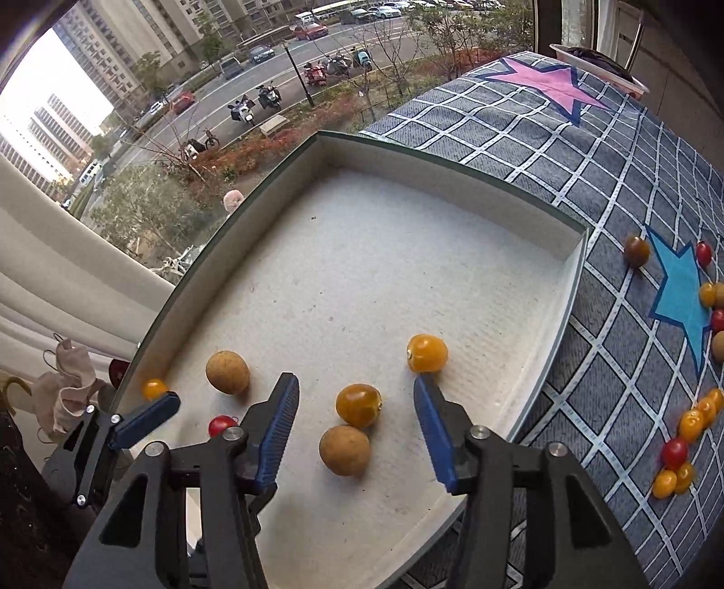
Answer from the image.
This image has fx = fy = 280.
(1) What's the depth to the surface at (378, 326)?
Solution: 6.1 inches
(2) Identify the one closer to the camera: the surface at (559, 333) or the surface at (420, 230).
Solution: The surface at (559, 333)
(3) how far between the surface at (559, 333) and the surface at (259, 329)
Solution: 6.7 inches
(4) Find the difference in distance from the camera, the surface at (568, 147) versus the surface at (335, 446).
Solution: 2.2 inches
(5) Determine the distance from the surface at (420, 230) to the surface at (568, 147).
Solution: 7.5 inches
